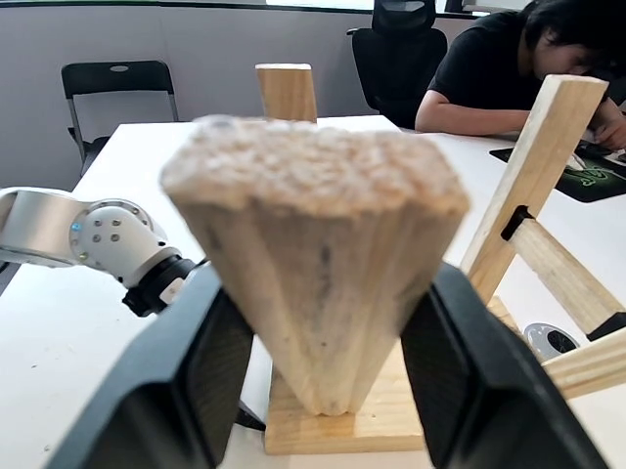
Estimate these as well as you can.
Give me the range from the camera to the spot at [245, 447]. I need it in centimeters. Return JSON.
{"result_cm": 22.1}
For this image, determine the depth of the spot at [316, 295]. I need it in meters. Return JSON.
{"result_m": 0.066}
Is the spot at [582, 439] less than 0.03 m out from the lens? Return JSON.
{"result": false}
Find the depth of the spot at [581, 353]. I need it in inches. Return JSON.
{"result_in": 5.7}
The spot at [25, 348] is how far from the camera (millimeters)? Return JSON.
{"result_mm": 277}
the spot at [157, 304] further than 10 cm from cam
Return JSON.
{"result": true}
